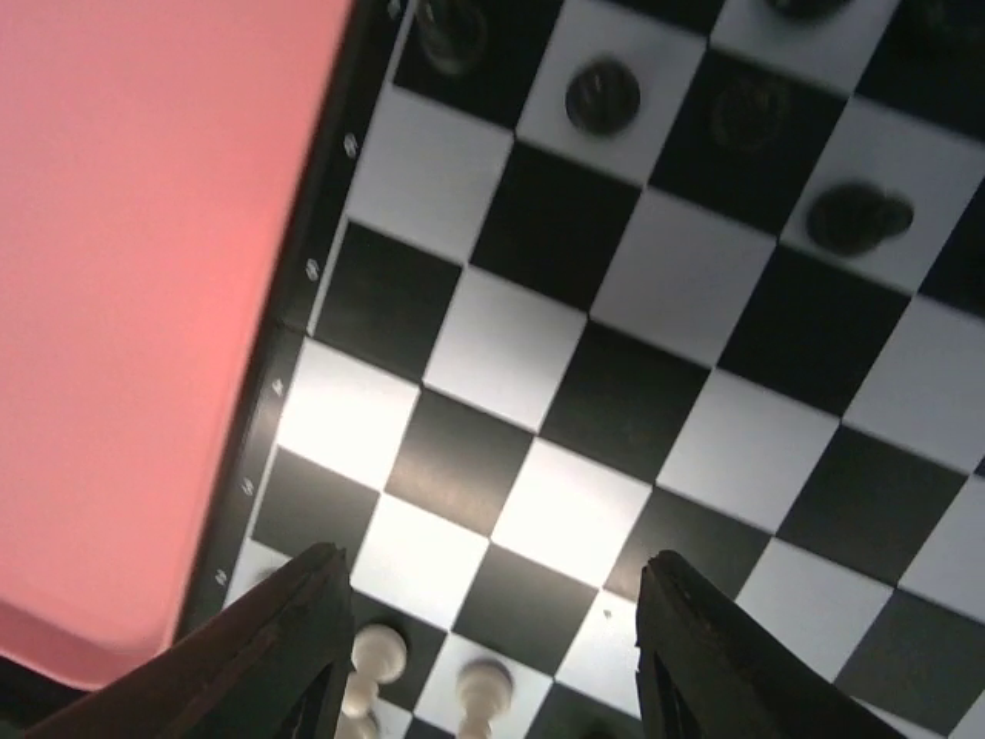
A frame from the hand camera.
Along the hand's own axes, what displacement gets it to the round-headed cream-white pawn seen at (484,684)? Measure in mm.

4 millimeters left, 77 millimeters down, 39 millimeters forward

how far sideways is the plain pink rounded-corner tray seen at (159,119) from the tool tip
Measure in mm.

93 millimeters left

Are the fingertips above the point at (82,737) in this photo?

Yes

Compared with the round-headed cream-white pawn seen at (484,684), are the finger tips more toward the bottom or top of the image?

Top

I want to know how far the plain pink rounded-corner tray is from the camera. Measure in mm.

Roughly 161 millimeters

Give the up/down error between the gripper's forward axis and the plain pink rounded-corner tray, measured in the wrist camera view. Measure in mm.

63 millimeters up

